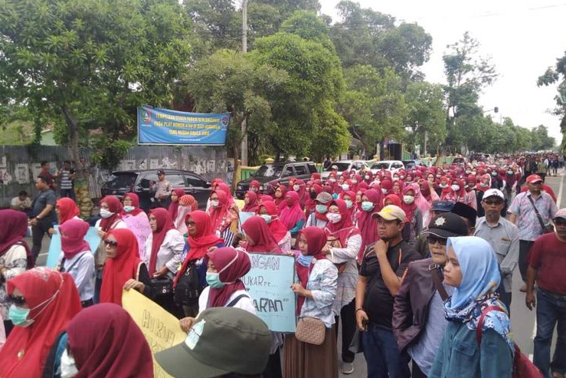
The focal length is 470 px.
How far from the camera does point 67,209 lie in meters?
5.75

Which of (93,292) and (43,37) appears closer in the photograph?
(93,292)

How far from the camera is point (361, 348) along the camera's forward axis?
3.80 meters

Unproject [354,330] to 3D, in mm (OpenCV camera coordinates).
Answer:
(737, 1444, 4829)

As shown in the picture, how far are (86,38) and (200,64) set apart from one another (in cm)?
664

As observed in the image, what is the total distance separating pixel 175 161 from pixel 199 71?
15.3 feet

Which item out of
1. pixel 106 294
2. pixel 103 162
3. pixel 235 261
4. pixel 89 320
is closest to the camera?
pixel 89 320

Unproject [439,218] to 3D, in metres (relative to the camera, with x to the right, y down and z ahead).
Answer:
(1.10, 0.21, 3.32)

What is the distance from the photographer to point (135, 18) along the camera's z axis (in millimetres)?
12716

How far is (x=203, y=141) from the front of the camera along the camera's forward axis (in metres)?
18.3

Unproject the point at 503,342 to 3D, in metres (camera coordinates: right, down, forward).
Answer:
(1.07, 0.75, 2.29)

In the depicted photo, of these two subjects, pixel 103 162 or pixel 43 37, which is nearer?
pixel 43 37

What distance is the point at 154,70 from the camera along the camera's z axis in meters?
14.0

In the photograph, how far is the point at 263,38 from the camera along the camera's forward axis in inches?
811

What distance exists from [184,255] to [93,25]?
9465 millimetres

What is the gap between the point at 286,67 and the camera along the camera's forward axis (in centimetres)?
1932

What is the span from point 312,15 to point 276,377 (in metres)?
23.6

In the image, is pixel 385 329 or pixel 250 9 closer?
pixel 385 329

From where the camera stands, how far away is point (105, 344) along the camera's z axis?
2078 mm

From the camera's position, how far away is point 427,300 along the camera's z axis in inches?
117

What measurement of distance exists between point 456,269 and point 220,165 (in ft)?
69.4

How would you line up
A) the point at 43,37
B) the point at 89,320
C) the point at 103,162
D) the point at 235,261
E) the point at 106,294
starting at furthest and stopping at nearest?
1. the point at 103,162
2. the point at 43,37
3. the point at 106,294
4. the point at 235,261
5. the point at 89,320

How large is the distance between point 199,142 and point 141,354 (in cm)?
1639
